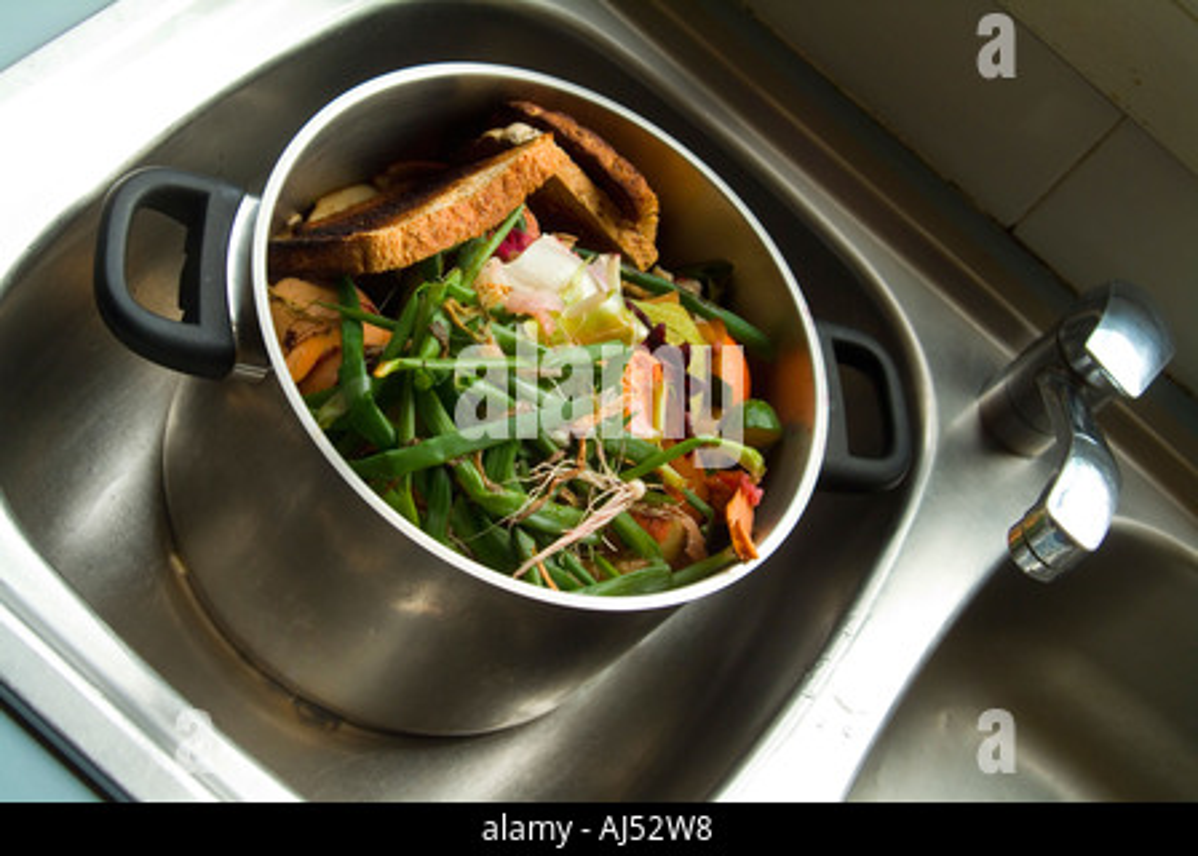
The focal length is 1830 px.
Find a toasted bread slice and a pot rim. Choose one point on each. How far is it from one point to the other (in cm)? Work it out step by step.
Toasted bread slice: pixel (418, 215), depth ≈ 71.2 cm
Pot rim: pixel (373, 496), depth ≈ 63.4 cm
Gap across the image ≈ 10.6 cm
Depth gap = 71.2 − 63.4 = 7.8 cm
Straight-line distance = √(gap across the image² + depth gap²) = √(10.6² + 7.8²) = 13.2 cm
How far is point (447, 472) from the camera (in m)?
0.693
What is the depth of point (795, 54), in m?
0.878
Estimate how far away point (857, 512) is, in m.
0.831
